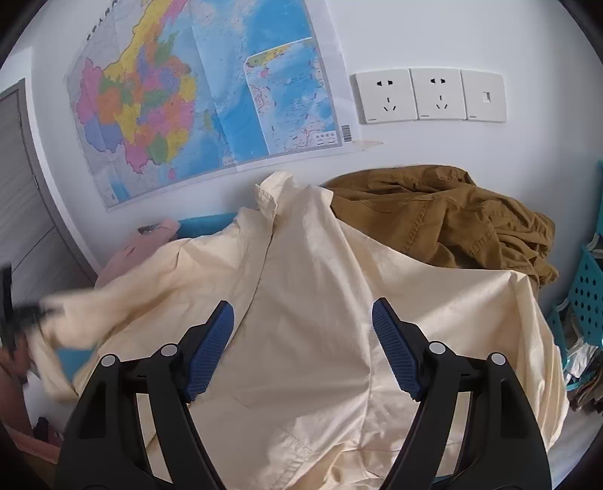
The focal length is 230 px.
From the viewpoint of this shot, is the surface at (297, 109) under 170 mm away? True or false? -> false
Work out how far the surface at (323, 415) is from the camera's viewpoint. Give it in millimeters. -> 137
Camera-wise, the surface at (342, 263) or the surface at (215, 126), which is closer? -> surface at (342, 263)
